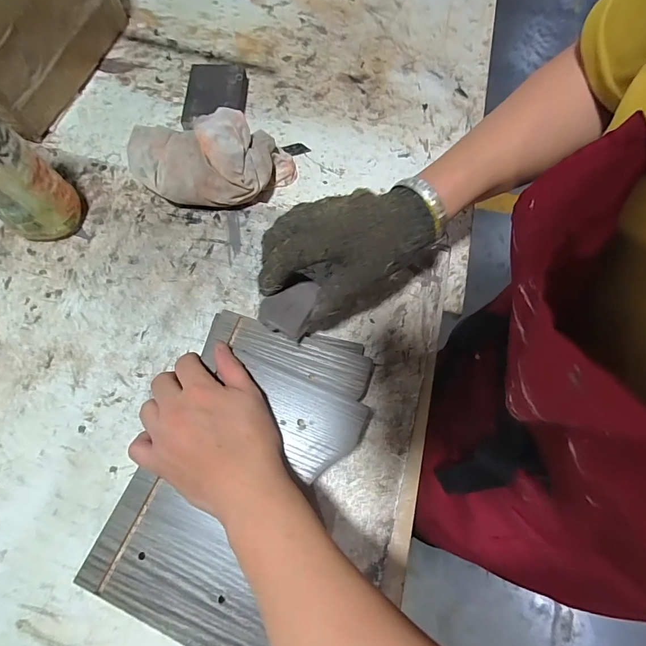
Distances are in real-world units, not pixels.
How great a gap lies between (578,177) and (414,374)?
21.5cm

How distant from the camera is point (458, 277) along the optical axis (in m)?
0.408

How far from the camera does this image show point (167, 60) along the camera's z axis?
0.527 metres

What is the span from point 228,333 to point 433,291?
0.212m

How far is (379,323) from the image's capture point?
37.3 cm

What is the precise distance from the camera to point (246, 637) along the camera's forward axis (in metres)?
0.248

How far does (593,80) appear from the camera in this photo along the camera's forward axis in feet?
0.870

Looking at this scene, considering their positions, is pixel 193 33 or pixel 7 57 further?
pixel 193 33

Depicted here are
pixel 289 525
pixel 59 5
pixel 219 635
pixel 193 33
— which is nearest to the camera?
pixel 289 525

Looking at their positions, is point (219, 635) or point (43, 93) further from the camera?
point (43, 93)

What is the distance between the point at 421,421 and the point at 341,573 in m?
0.177

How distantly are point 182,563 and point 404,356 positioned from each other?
248 millimetres

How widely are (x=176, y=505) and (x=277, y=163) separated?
1.201 ft

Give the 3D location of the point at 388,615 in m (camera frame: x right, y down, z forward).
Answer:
(0.031, 0.139, 0.177)

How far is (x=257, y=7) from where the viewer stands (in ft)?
1.862

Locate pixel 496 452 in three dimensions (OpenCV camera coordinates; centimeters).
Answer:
(14.3, 10.6, 30.4)

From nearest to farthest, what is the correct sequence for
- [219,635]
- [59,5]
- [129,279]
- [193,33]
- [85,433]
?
[219,635] < [85,433] < [129,279] < [59,5] < [193,33]

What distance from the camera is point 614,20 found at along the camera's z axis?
24.7 centimetres

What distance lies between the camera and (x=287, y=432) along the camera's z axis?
29.2cm

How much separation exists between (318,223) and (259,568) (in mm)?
228

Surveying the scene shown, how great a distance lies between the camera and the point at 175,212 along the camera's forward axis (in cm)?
41.6

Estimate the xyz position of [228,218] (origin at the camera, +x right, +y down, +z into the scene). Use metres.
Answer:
(-0.106, -0.118, 0.414)

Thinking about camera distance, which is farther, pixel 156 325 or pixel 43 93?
pixel 43 93
